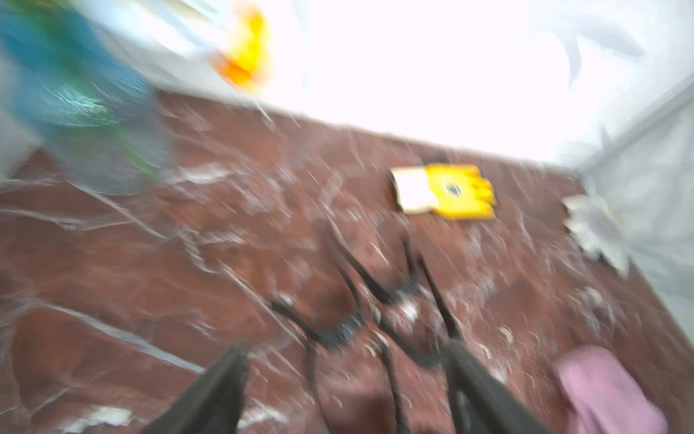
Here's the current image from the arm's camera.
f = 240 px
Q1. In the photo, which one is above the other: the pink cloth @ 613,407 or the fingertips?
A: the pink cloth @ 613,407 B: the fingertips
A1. B

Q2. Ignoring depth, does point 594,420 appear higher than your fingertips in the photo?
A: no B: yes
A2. A

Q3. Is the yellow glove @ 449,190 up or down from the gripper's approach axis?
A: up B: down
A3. B

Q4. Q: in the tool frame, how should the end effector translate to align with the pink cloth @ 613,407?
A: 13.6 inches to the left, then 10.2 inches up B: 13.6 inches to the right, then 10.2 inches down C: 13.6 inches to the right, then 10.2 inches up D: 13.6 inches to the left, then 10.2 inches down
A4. B

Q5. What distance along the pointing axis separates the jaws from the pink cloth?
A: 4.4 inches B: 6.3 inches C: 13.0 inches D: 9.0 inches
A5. A

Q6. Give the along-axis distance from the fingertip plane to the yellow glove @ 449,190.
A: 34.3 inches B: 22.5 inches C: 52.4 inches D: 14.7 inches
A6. D

